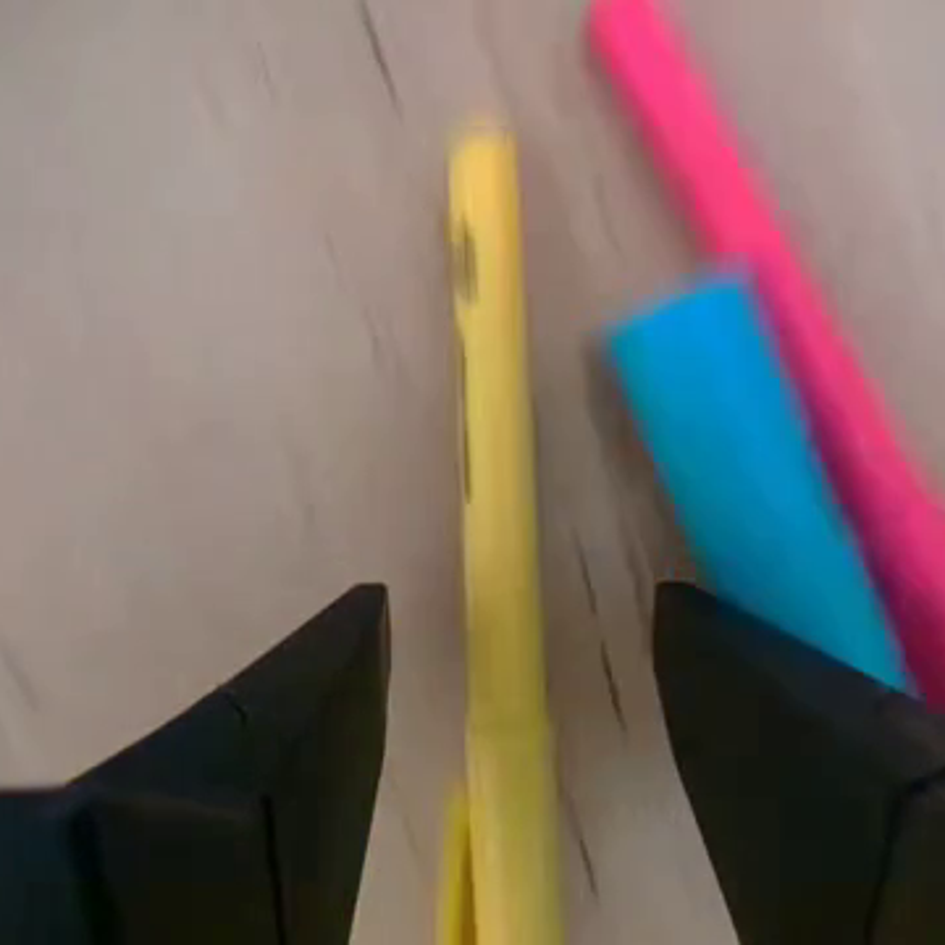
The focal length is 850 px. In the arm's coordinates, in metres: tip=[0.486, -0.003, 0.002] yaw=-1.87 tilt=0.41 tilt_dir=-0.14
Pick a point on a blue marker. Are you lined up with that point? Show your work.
Blue marker: pixel (744, 450)
Where the gripper would land: (529, 628)
Gap right in the image ≈ 0.025 m
Gap up in the image ≈ 0.021 m
Image right, in the arm's axes = (cos(yaw), sin(yaw)) = (cos(-1.87), sin(-1.87)) = (-0.295, -0.956)
Image up, in the arm's axes = (-sin(yaw), cos(yaw)) = (0.956, -0.295)
Move = gap right × image right + gap up × image up = 0.025 × (-0.295, -0.956) + 0.021 × (0.956, -0.295) = (0.013, -0.030) m
New position = tip + move = (0.486, -0.003) + (0.013, -0.030) = (0.499, -0.033) m
Distance to move = √(0.013² + (-0.030)²) = 0.033 m
Lined up (within 0.02 m)? 0.033 ≥ 0.02, so no
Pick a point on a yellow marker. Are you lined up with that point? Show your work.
Yellow marker: pixel (486, 549)
Where the gripper would land: (529, 628)
Gap right in the image ≈ -0.005 m
Gap up in the image ≈ 0.010 m
Image right, in the arm's axes = (cos(yaw), sin(yaw)) = (cos(-1.87), sin(-1.87)) = (-0.295, -0.956)
Image up, in the arm's axes = (-sin(yaw), cos(yaw)) = (0.956, -0.295)
Move = gap right × image right + gap up × image up = -0.005 × (-0.295, -0.956) + 0.010 × (0.956, -0.295) = (0.011, 0.002) m
New position = tip + move = (0.486, -0.003) + (0.011, 0.002) = (0.497, -0.001) m
Distance to move = √(0.011² + 0.002²) = 0.011 m
Lined up (within 0.02 m)? 0.011 < 0.02, so yes
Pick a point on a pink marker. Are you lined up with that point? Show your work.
Pink marker: pixel (838, 431)
Where the gripper would land: (529, 628)
Gap right in the image ≈ 0.039 m
Gap up in the image ≈ 0.025 m
Image right, in the arm's axes = (cos(yaw), sin(yaw)) = (cos(-1.87), sin(-1.87)) = (-0.295, -0.956)
Image up, in the arm's axes = (-sin(yaw), cos(yaw)) = (0.956, -0.295)
Move = gap right × image right + gap up × image up = 0.039 × (-0.295, -0.956) + 0.025 × (0.956, -0.295) = (0.012, -0.045) m
New position = tip + move = (0.486, -0.003) + (0.012, -0.045) = (0.498, -0.048) m
Distance to move = √(0.012² + (-0.045)²) = 0.047 m
Lined up (within 0.02 m)? 0.047 ≥ 0.02, so no
